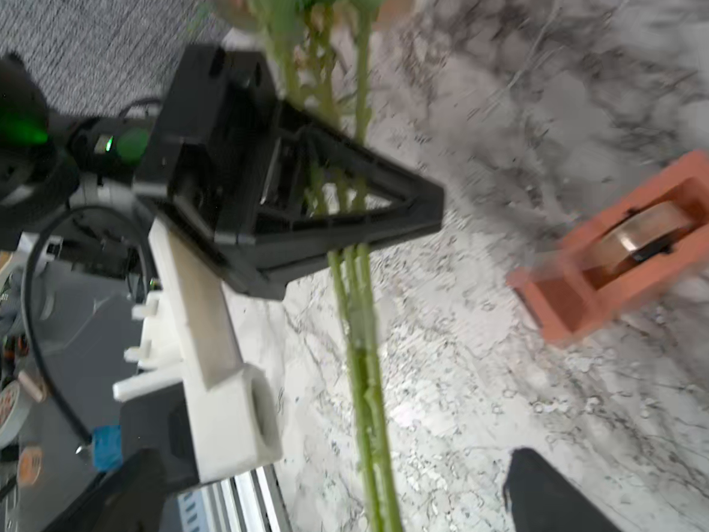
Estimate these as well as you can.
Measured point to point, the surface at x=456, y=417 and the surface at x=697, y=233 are 18.1 cm apart.
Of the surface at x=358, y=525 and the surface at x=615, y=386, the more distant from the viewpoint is the surface at x=358, y=525.
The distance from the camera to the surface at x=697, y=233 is 20.4 cm.
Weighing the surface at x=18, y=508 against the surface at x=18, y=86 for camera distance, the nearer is the surface at x=18, y=86.
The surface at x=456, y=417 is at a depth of 30.3 cm.
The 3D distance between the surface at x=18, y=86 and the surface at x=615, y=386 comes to 33.0 cm.
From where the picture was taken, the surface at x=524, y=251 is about 30.2 cm away.
